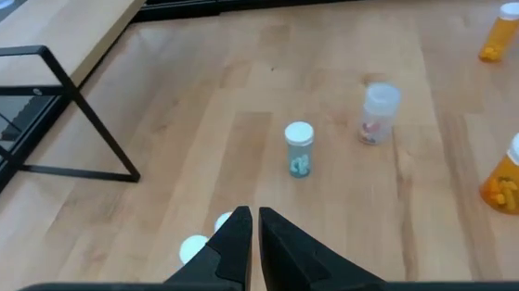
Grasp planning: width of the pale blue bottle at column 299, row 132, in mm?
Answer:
22 mm.
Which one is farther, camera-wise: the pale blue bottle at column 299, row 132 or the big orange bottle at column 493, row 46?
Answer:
The big orange bottle.
